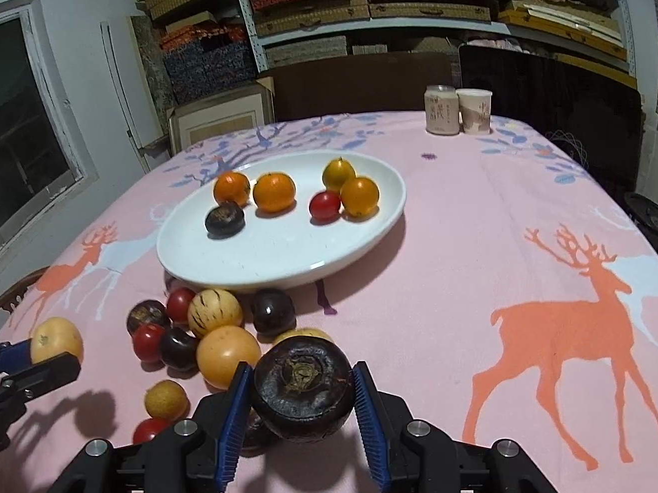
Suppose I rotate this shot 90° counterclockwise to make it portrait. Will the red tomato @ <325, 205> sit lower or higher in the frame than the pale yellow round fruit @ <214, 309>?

Higher

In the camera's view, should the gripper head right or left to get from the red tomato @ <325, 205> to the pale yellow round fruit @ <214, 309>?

Left

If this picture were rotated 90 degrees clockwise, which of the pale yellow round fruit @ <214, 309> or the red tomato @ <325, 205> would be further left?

The pale yellow round fruit

